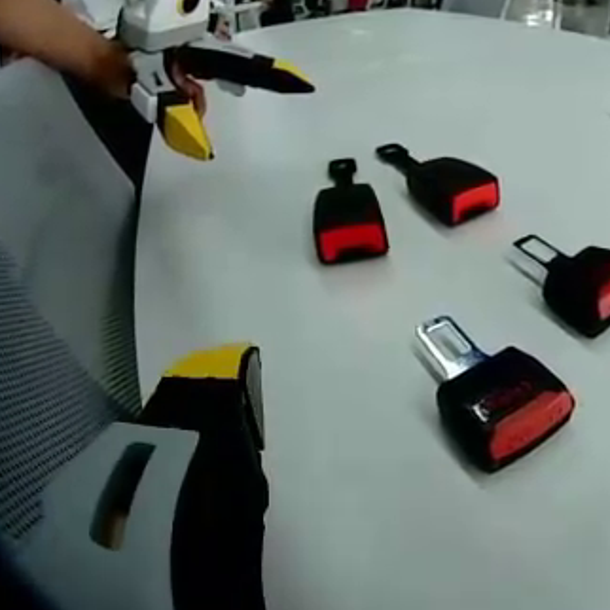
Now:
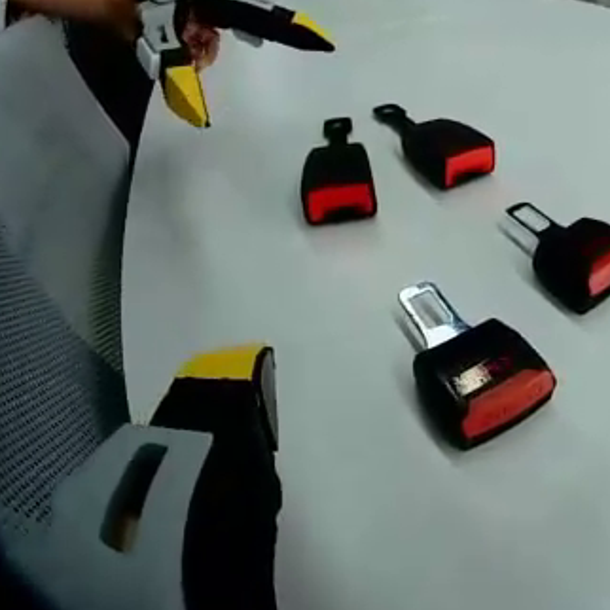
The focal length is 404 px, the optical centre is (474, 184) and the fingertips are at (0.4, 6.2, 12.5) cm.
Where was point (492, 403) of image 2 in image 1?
[516, 426]
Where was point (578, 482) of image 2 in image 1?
[600, 496]
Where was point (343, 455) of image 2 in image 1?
[371, 484]
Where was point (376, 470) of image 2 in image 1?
[404, 497]
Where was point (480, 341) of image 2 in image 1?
[500, 369]
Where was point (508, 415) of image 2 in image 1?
[531, 437]
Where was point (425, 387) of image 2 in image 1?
[449, 416]
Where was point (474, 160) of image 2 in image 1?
[479, 196]
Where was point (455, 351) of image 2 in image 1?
[477, 379]
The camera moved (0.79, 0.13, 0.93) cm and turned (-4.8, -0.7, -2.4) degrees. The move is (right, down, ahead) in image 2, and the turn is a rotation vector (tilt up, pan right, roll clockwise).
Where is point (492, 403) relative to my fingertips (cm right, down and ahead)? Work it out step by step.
Match in image 1: (516, 426)
Lens distortion: too large to triangulate
Depth by eye ≈ 14.4 cm
Right of the camera ≈ 0.7 cm
Down from the camera ≈ 8.7 cm
From the fingertips = (right, down, depth) - fingertips = (0.7, 8.7, 14.4) - (0.4, 6.2, 12.5) = (0.3, 2.5, 1.9) cm
Would the fingertips close on that exact spot? no
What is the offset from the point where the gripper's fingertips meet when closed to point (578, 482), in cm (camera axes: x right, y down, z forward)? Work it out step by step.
Match in image 1: (600, 496)
Lens distortion: too large to triangulate
Depth by eye ≈ 13.4 cm
Right of the camera ≈ 4.5 cm
Down from the camera ≈ 12.7 cm
From the fingertips = (right, down, depth) - fingertips = (4.5, 12.7, 13.4) - (0.4, 6.2, 12.5) = (4.1, 6.5, 0.9) cm
Would the fingertips close on that exact spot? no
